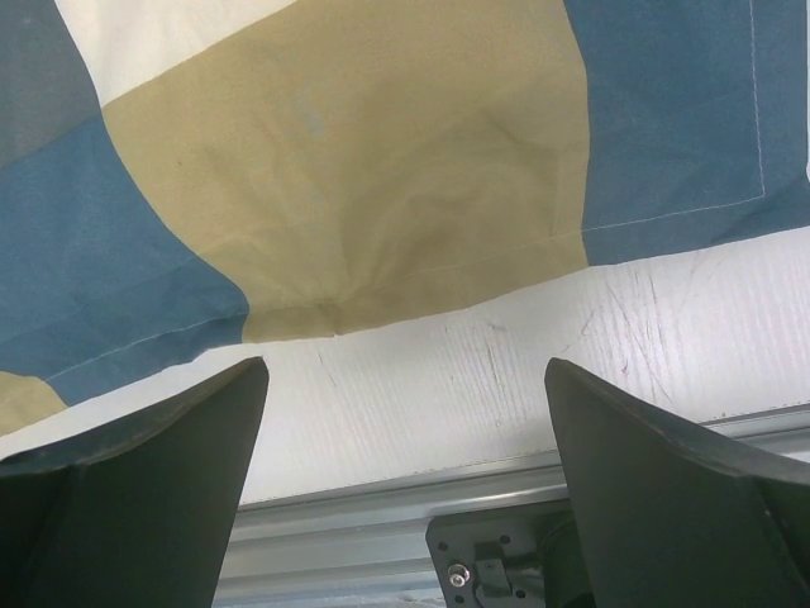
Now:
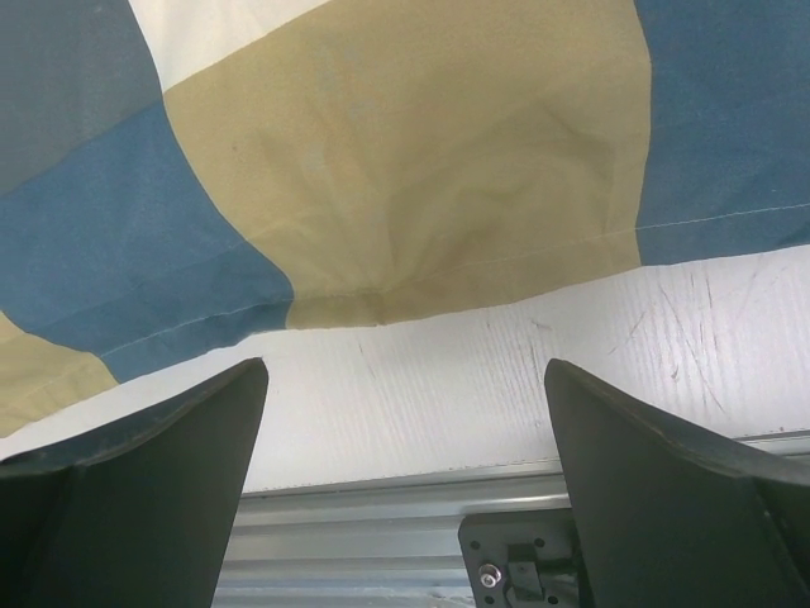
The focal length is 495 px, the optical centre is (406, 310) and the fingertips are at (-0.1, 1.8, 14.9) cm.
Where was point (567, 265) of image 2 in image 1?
[518, 268]
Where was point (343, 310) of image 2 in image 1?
[300, 322]
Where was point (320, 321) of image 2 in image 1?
[277, 333]
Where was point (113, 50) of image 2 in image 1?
[45, 63]
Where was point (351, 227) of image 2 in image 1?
[303, 238]
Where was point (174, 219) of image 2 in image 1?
[119, 236]
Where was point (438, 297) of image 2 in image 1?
[395, 304]
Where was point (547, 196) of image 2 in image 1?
[496, 202]
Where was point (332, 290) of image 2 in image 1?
[287, 302]
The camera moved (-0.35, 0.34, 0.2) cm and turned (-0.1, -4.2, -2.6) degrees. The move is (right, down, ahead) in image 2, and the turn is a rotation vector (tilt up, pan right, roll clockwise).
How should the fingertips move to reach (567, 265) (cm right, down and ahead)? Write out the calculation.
In image 1: (518, 268)
Lens distortion: small
Corrected for the turn = (518, 268) rotated by (0.1, 4.2, 2.6) degrees = (559, 272)
Shift in x = 559 − 567 = -8 px, too small to triangulate
Depth ≈ 24.1 cm
Right of the camera = (x − centre x) × depth ÷ focal length = (567 − 406) × 24.1 ÷ 495 = 7.8 cm
Down from the camera = (y − centre y) × depth ÷ focal length = (265 − 310) × 24.1 ÷ 495 = -2.2 cm
Offset = (right, down, depth) − fingertips = (7.8, -2.2, 24.1) − (-0.1, 1.8, 14.9) = (7.9, -4.0, 9.2) cm
Between the fingers? no
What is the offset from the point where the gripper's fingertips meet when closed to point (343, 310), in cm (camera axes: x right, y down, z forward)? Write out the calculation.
In image 1: (300, 322)
Lens distortion: small
Corrected for the turn = (300, 322) rotated by (0.1, 4.2, 2.6) degrees = (337, 317)
Shift in y = 317 − 310 = 7 px, too small to triangulate
Depth ≈ 27.4 cm
Right of the camera = (x − centre x) × depth ÷ focal length = (343 − 406) × 27.4 ÷ 495 = -3.5 cm
Down from the camera = (y − centre y) × depth ÷ focal length = (310 − 310) × 27.4 ÷ 495 = 0.0 cm
Offset = (right, down, depth) − fingertips = (-3.5, 0.0, 27.4) − (-0.1, 1.8, 14.9) = (-3.4, -1.8, 12.5) cm
Between the fingers? no
